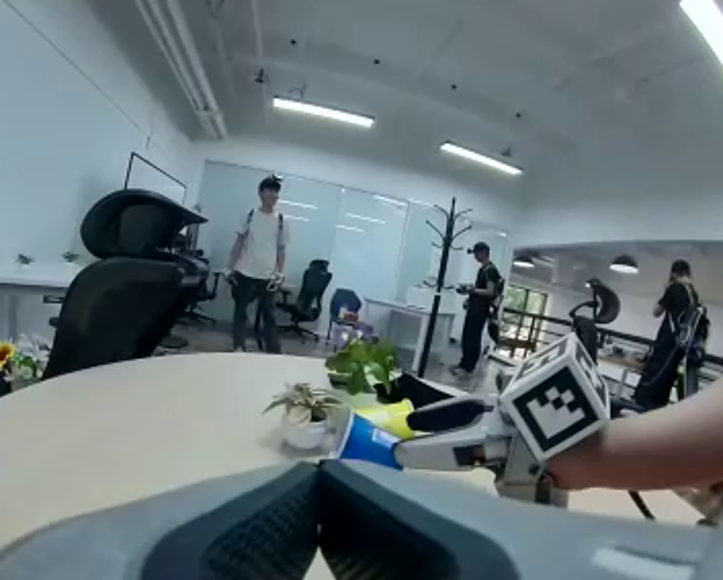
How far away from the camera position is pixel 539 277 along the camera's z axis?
5.287m

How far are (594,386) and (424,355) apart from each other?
2370 mm

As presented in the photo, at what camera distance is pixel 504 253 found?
5.265 meters

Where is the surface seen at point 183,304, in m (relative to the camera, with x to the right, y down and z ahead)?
(-0.480, 0.035, 0.748)

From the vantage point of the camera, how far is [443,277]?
2448mm

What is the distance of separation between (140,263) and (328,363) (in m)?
0.377

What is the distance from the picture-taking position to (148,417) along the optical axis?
317 millimetres

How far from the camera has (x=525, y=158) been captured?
4965 millimetres

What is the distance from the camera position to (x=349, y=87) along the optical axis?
3.847 meters

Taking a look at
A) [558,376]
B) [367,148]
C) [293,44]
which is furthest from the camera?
[367,148]

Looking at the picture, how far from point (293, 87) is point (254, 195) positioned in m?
1.685

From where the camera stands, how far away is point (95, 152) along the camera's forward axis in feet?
6.181

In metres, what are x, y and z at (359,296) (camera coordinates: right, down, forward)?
(-0.029, 0.091, 4.716)

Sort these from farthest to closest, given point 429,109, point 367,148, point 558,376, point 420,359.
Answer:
point 367,148, point 429,109, point 420,359, point 558,376

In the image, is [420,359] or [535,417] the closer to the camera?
[535,417]

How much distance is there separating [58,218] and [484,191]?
5.665 meters

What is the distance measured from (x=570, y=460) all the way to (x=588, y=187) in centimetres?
517.5

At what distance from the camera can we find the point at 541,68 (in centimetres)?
305.0

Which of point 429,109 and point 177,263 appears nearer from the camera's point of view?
point 177,263

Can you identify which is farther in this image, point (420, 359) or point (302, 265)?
point (302, 265)

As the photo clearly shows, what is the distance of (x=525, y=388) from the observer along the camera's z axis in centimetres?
22.6

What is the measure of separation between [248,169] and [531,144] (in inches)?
174.04

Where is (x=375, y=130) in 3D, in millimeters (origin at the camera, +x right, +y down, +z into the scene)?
(271, -2544, 4683)
